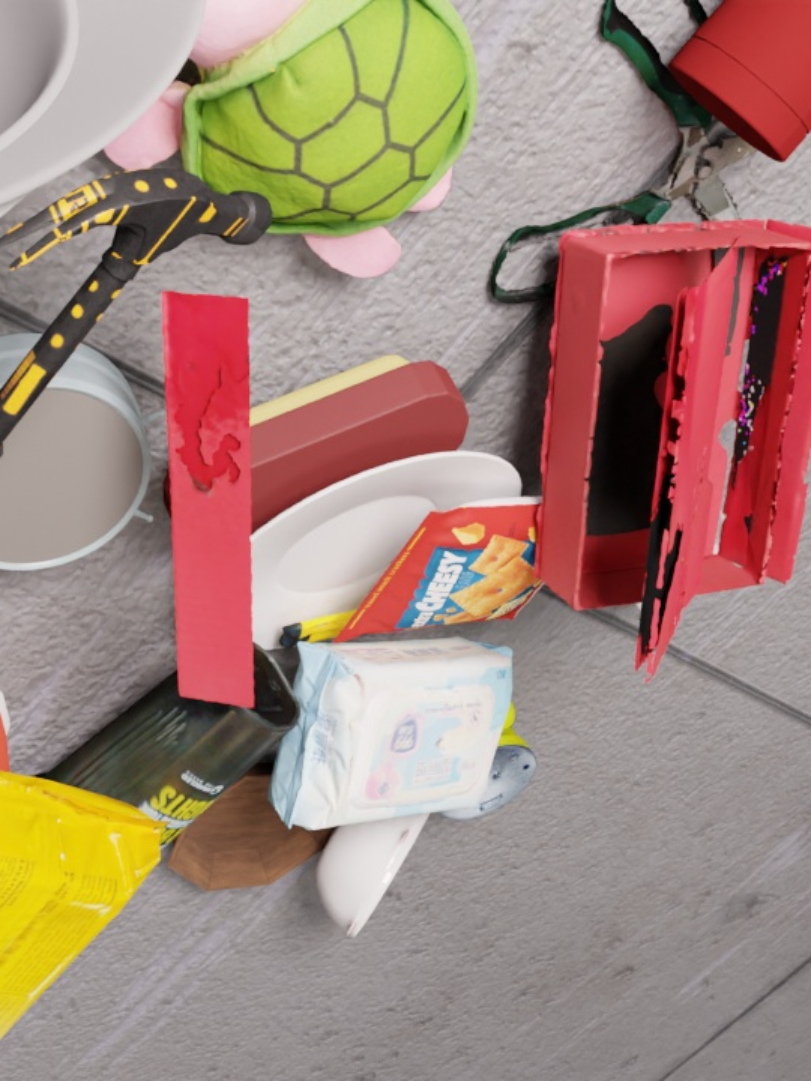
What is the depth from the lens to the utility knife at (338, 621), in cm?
90.5
